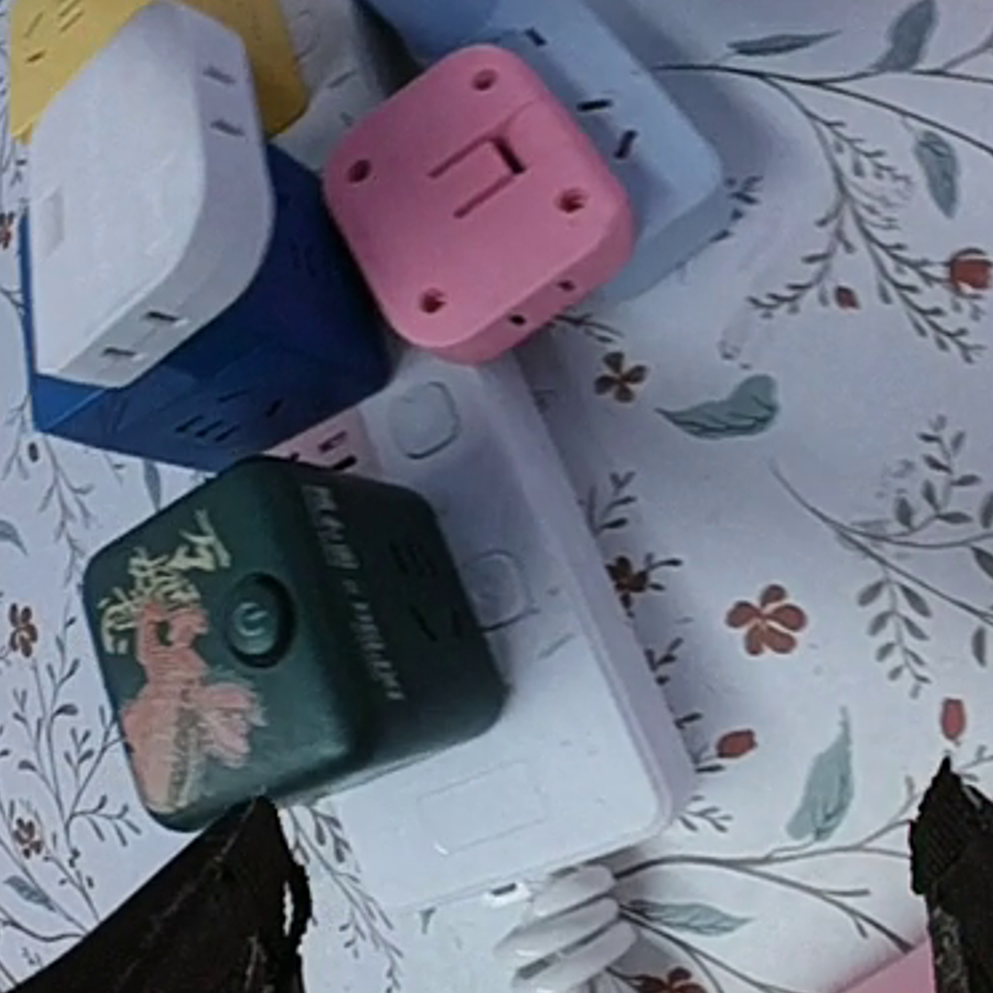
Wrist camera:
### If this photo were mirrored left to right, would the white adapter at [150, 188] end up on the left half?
No.

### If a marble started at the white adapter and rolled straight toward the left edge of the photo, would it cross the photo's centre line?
No.

